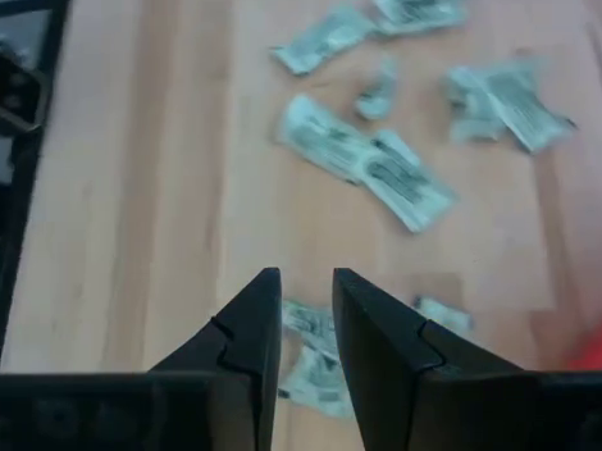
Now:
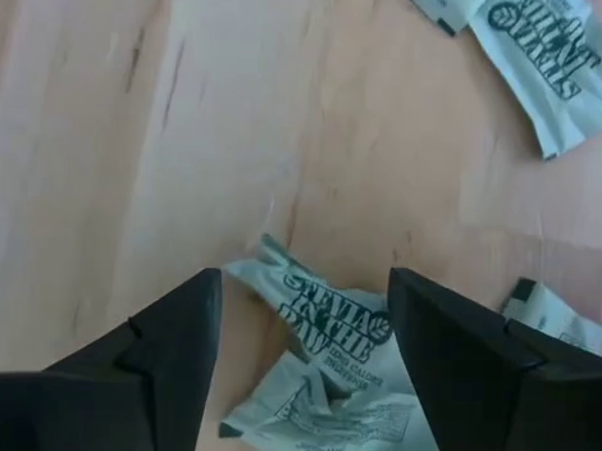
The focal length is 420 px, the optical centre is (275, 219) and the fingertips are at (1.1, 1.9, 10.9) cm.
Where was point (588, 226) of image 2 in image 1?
[445, 262]
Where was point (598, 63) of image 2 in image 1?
[428, 183]
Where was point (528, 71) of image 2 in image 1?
[394, 195]
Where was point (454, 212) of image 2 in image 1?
[374, 269]
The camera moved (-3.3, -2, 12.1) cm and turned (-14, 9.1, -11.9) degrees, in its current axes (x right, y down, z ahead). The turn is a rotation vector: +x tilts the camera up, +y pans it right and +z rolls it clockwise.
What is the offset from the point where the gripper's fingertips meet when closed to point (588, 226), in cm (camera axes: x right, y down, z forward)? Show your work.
Match in image 1: (445, 262)
Lens distortion: small
Corrected for the turn = (445, 262) rotated by (14, -9.1, 11.9) degrees = (370, 186)
Parallax in x = 370 - 588 = -218 px
Pixels from centre = 370 - 275 = 95 px
Depth = (focal length * move right - pixels from centre * move ahead) / parallax = (420 * (-3.3) - 95 * 12.1) / (-218) = (-1386 - 1149.5) / (-218) = -2535.5 / (-218) = 11.6 cm
Right of the camera ~ 8.8 cm
Down from the camera ~ 0.2 cm
From the fingertips = (right, down, depth) - fingertips = (8.8, 0.2, 11.6) - (1.1, 1.9, 10.9) = (7.7, -1.7, 0.7) cm
Would closing now pinch that exact spot? no
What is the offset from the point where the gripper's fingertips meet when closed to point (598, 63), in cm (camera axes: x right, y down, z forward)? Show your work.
Match in image 1: (428, 183)
Lens distortion: small
Corrected for the turn = (428, 183) rotated by (14, -9.1, 11.9) degrees = (376, 106)
Parallax in x = 376 - 598 = -222 px
Pixels from centre = 376 - 275 = 101 px
Depth = (focal length * move right - pixels from centre * move ahead) / parallax = (420 * (-3.3) - 101 * 12.1) / (-222) = (-1386 - 1222.1) / (-222) = -2608.1 / (-222) = 11.7 cm
Right of the camera = (x - centre x) * depth / focal length = (598 - 275) * 11.7 / 420 = 9.0 cm
Down from the camera = (y - centre y) * depth / focal length = (63 - 219) * 11.7 / 420 = -4.3 cm
From the fingertips = (right, down, depth) - fingertips = (9.0, -4.3, 11.7) - (1.1, 1.9, 10.9) = (7.9, -6.2, 0.8) cm
Would closing now pinch that exact spot? no
